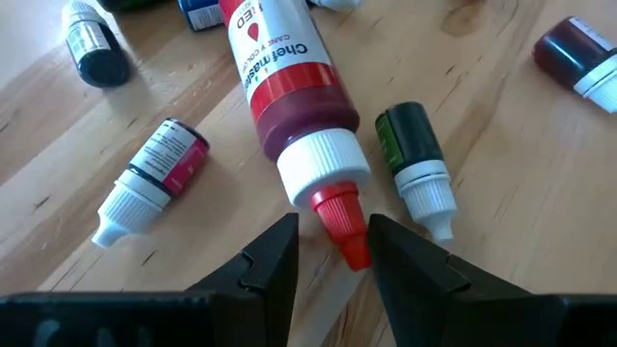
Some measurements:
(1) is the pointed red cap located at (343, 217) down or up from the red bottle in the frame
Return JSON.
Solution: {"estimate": "down"}
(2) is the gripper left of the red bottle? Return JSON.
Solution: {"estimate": false}
